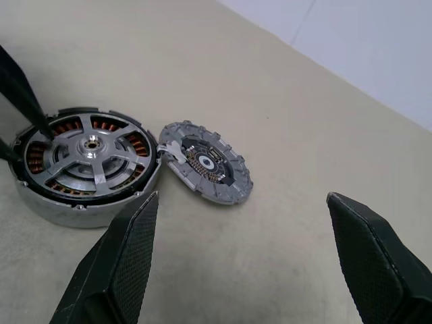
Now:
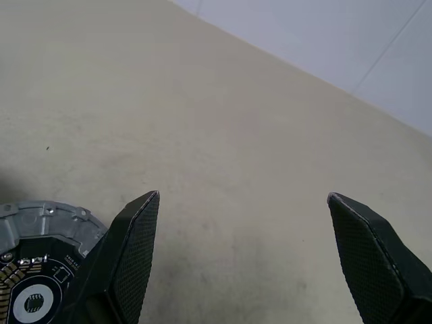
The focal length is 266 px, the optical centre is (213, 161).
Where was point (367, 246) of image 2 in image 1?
on the gripper
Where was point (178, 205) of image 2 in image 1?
[272, 234]
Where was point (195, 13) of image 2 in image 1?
[291, 42]
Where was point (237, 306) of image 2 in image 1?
out of view
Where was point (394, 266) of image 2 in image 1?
on the gripper
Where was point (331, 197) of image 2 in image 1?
on the gripper
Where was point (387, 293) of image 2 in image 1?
on the gripper
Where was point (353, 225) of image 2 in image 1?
on the gripper
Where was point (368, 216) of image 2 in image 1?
on the gripper
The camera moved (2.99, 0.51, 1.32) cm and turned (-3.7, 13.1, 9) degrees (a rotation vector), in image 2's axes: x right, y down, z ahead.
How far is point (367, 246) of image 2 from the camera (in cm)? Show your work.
Same point in image 1: it moves with the camera, so can't triangulate
Estimated depth ≈ 7.4 cm
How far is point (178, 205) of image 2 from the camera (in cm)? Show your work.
Same point in image 1: (272, 234)
Lens distortion: small
Without the rotation = (272, 234) rotated by (3.7, -13.1, -9) degrees = (219, 209)
Disparity in x = 219 - 178 = 41 px
Pixels from centre = 219 - 213 = 6 px
Depth = (focal length × move right - pixels from centre × move ahead) / disparity = (266 × 2.99 - 6 × 1.32) / 41 = (795.34 - 7.92) / 41 = 787.42 / 41 = 19.2 cm
